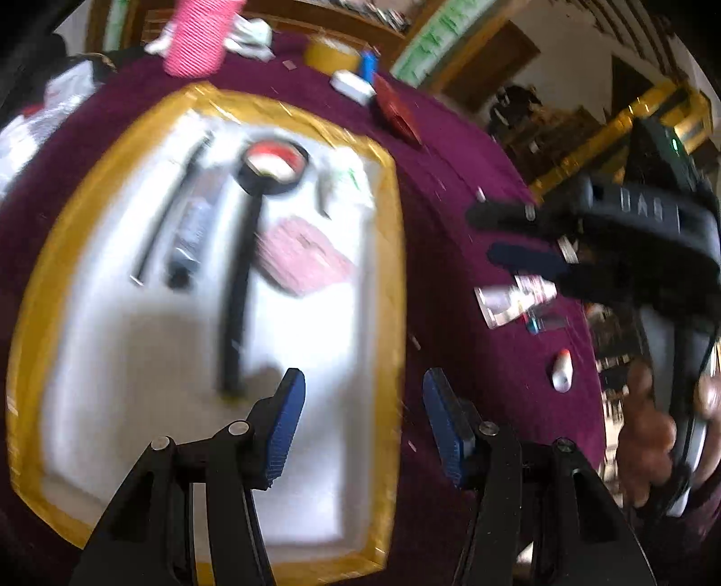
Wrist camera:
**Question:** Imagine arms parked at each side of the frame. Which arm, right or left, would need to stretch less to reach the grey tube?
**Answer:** left

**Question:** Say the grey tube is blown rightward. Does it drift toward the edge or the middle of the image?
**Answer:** the middle

